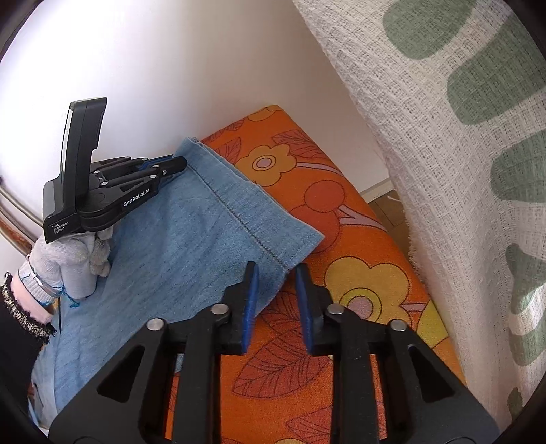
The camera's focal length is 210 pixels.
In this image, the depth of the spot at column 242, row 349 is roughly 6.6 cm.
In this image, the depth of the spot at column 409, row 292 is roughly 11.8 cm.
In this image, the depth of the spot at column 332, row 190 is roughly 18.4 cm.
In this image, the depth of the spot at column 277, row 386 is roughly 11.0 cm.
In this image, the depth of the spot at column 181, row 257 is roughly 18.0 cm.
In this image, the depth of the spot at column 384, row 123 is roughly 9.4 cm.
